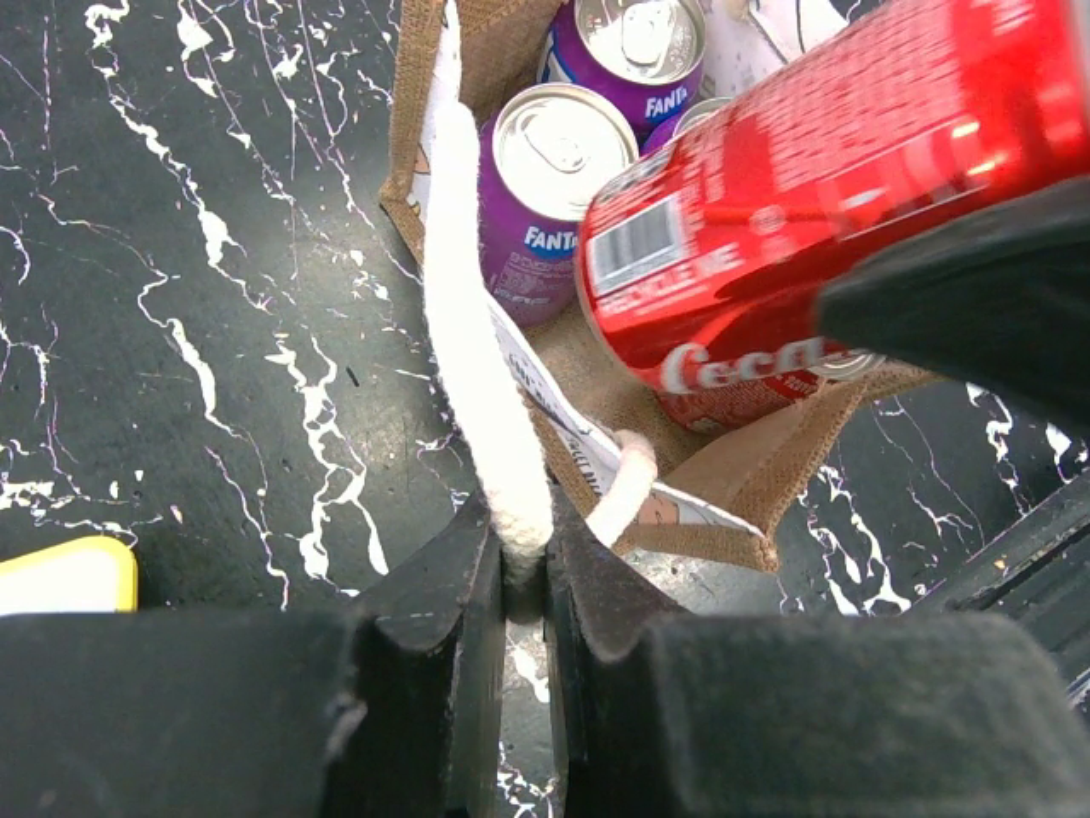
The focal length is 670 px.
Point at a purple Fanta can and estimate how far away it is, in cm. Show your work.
Position in the image: (634, 51)
Edges: (539, 69), (700, 69)
Size in pixels = 700 − 539 = 161 px
Physical size ≈ 6.3 cm
Depth = focal length × physical size / size in pixels = 670 × 6.3 / 161 = 26.2 cm
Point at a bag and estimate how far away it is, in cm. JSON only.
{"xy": [746, 472], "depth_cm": 22.2}
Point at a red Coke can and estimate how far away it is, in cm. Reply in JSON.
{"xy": [940, 111], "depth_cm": 10.2}
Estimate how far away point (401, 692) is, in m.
0.045
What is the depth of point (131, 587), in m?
0.251
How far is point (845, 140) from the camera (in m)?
0.115
